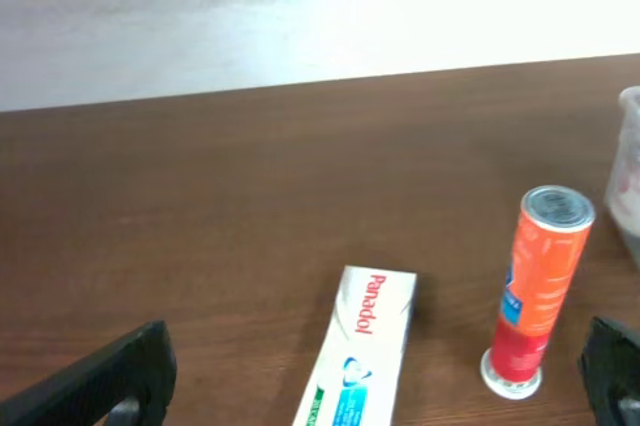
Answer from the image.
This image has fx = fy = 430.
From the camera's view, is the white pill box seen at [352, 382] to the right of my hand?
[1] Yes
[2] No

[2] No

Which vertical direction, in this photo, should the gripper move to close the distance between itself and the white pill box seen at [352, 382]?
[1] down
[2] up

[1] down

